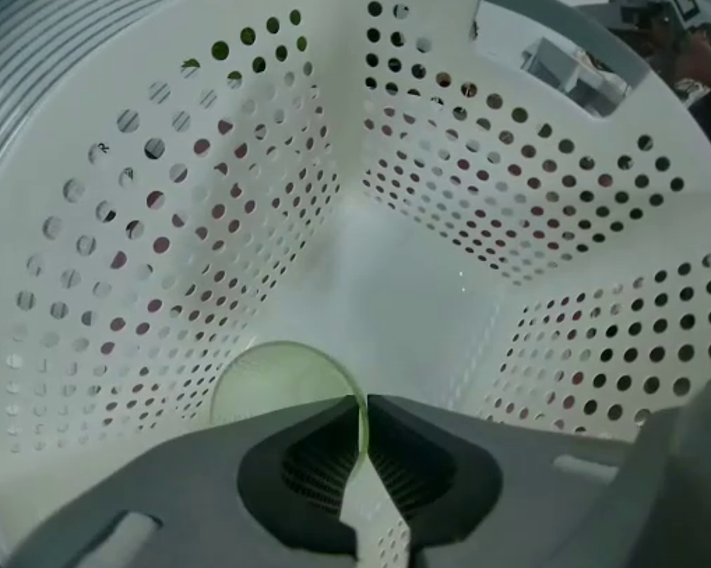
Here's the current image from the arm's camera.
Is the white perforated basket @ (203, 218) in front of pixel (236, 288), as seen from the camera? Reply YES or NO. YES
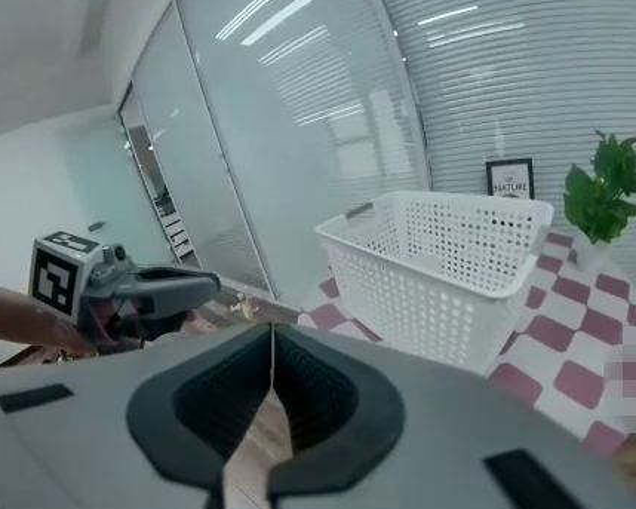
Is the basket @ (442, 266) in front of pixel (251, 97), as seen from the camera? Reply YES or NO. YES
